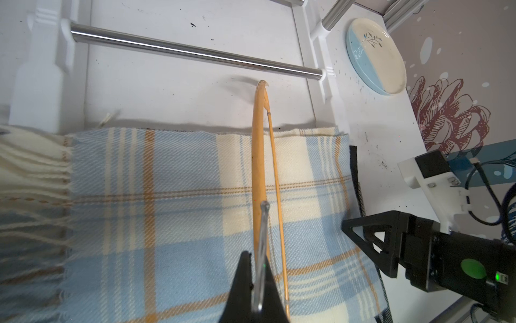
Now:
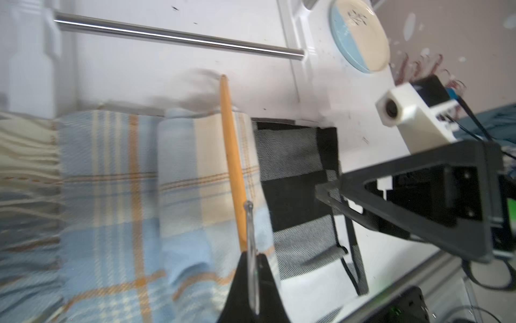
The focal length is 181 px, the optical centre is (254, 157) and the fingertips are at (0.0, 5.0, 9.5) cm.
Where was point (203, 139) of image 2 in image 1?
[222, 153]
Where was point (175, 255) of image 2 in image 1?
[190, 286]
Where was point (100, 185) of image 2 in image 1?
[111, 206]
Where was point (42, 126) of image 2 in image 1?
[55, 141]
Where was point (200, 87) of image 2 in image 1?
[214, 101]
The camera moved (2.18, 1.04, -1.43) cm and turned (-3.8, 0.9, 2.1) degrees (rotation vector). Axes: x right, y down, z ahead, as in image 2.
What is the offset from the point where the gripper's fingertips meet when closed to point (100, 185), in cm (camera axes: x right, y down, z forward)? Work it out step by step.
Same point in image 1: (111, 206)
Lens distortion: small
With the camera's turn undone = (111, 206) rotated by (3.8, -0.9, -2.1) degrees = (110, 199)
Shift in y = 199 - 185 = 14 px
Pixels from centre = 199 - 157 = 42 px
Depth = (focal length · move down - pixels from centre · move ahead) / shift = (181 · 1.04 - 42 · (-1.43)) / 14 = (188.24 - (-60.06)) / 14 = 248.3 / 14 = 17.7 cm
Right of the camera ≈ -15.1 cm
Down from the camera ≈ 2.5 cm
From the fingertips = (right, down, depth) - fingertips = (-15.1, 2.5, 17.7) - (0.0, 5.0, 9.5) = (-15.1, -2.5, 8.2) cm
If I closed now, would that point be between the fingertips? no
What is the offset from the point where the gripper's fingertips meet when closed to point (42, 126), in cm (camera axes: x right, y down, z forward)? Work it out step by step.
Same point in image 1: (55, 141)
Lens distortion: small, but non-square pixels can throw off triangulation
Estimated depth ≈ 16.5 cm
Right of the camera = (x - centre x) · depth / focal length = (42 - 254) · 16.5 / 181 = -19.3 cm
Down from the camera = (y - centre y) · depth / focal length = (126 - 157) · 16.5 / 181 = -2.8 cm
From the fingertips = (right, down, depth) - fingertips = (-19.3, -2.8, 16.5) - (0.0, 5.0, 9.5) = (-19.3, -7.8, 7.0) cm
If I closed now, would that point be between the fingertips? no
